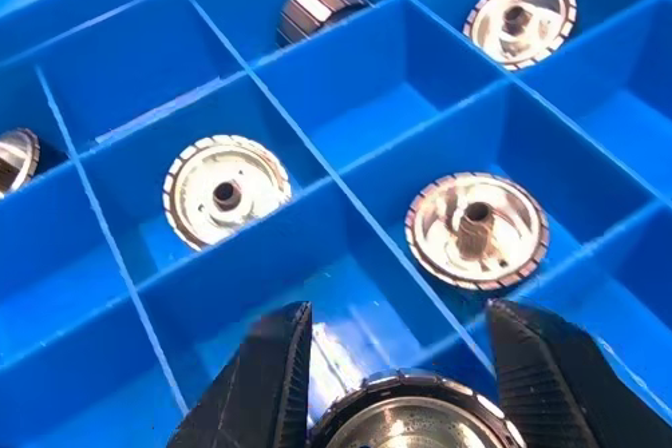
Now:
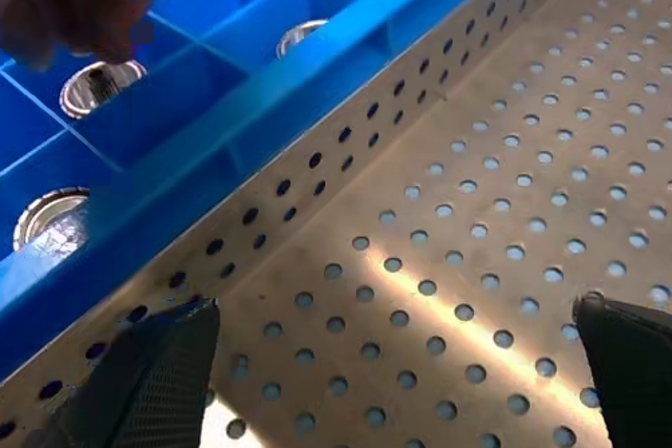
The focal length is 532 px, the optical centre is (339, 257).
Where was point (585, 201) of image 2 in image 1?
out of view
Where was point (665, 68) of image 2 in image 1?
out of view
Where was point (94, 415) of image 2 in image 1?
on the gripper
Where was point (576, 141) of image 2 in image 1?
out of view
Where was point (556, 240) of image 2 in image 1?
out of view
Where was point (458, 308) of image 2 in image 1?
out of view
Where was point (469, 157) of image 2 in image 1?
out of view
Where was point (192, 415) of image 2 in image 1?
on the gripper
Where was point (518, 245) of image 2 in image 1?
out of view
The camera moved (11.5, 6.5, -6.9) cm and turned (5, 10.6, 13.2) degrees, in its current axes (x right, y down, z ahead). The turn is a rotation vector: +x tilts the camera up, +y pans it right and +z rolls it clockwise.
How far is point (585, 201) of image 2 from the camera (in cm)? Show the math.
In image 1: out of view, so can't triangulate
Depth ≈ 21.8 cm
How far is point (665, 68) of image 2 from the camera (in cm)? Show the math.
In image 1: out of view, so can't triangulate
Depth ≈ 26.1 cm
